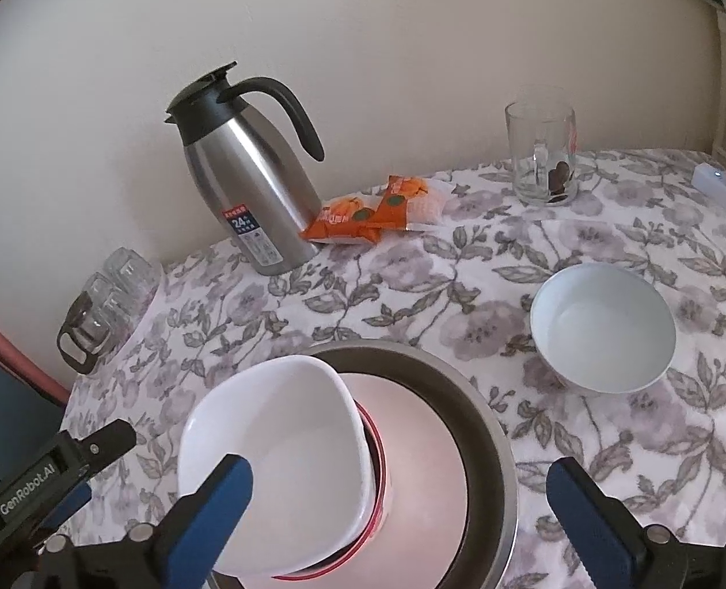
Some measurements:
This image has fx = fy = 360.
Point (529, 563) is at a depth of 16.2 cm.
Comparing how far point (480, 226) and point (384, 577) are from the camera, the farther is point (480, 226).
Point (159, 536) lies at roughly 5.8 cm from the camera.
